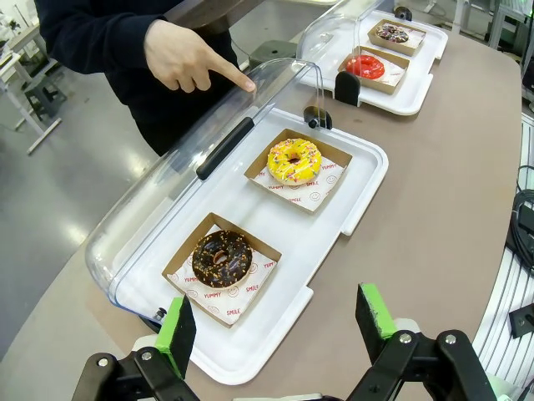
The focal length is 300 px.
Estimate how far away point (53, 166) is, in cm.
211.9
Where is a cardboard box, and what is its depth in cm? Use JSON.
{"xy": [397, 60], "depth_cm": 63.4}
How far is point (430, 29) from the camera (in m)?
0.703
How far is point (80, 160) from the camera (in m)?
2.072
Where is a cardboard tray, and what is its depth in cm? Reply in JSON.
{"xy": [336, 154], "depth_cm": 51.8}
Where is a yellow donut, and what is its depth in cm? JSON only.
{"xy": [294, 160], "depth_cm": 53.2}
